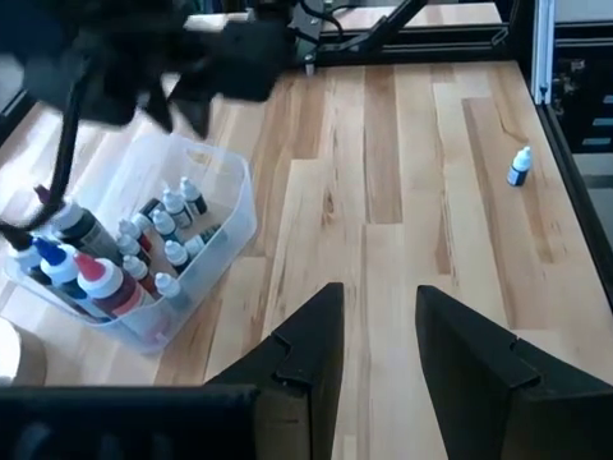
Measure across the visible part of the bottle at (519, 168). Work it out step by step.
True size: about 4.7 cm
Endpoints: (512, 185), (529, 147)
Size in pixels = sqrt((529 - 512)^2 + (185 - 147)^2) = 42 px
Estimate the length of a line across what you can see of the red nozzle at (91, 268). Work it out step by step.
True size: about 2.4 cm
Endpoints: (76, 254), (100, 277)
Size in pixels = sqrt((100 - 76)^2 + (277 - 254)^2) = 33 px
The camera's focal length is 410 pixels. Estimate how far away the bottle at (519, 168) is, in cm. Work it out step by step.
Distance = focal length * true size / size in pixels = 410 * 4.7 / 42 = 45.9 cm
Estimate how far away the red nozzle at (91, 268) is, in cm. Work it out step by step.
Distance = focal length * true size / size in pixels = 410 * 2.4 / 33 = 29.8 cm
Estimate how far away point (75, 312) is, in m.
0.366
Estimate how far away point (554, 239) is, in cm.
43.2
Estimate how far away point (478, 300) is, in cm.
39.5
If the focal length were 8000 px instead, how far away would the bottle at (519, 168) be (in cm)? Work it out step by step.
Distance = focal length * true size / size in pixels = 8000 * 4.7 / 42 = 895.2 cm
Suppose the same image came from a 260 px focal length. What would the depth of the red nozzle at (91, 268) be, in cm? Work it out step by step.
Distance = focal length * true size / size in pixels = 260 * 2.4 / 33 = 18.9 cm
